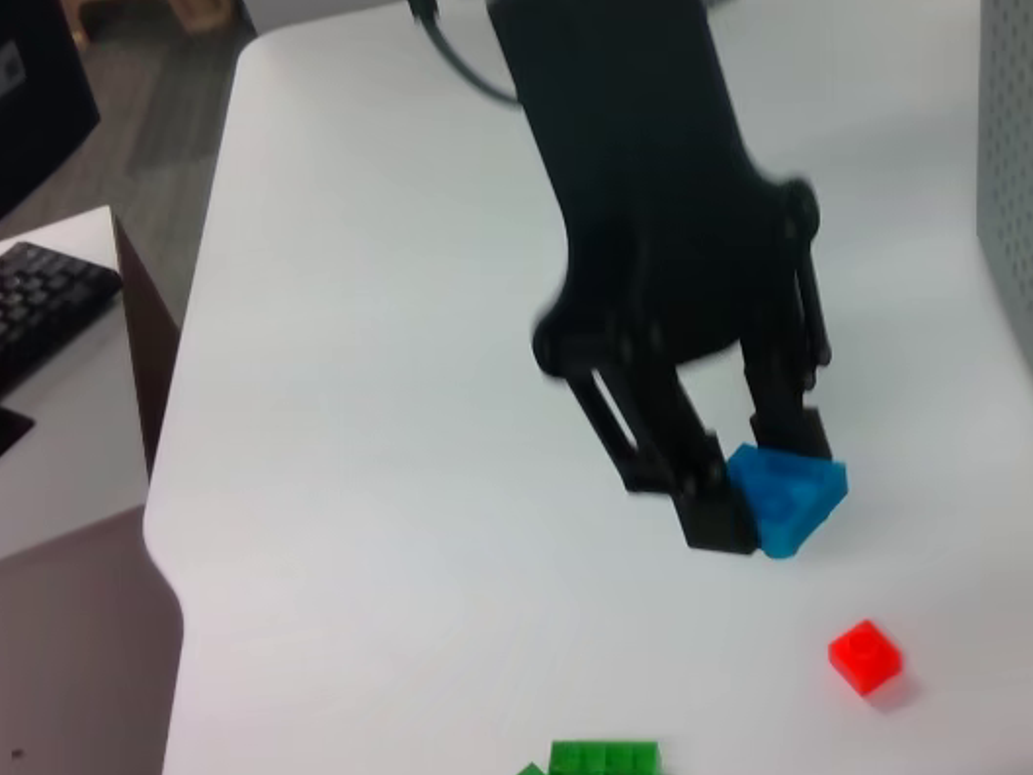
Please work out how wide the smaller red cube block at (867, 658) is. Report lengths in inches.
~0.7in
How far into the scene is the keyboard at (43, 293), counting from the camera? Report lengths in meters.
~0.902m
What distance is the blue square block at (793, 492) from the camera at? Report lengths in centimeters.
~35.1cm
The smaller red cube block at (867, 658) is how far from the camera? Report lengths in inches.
~14.0in
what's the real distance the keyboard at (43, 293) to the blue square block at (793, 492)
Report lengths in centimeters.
~73.8cm
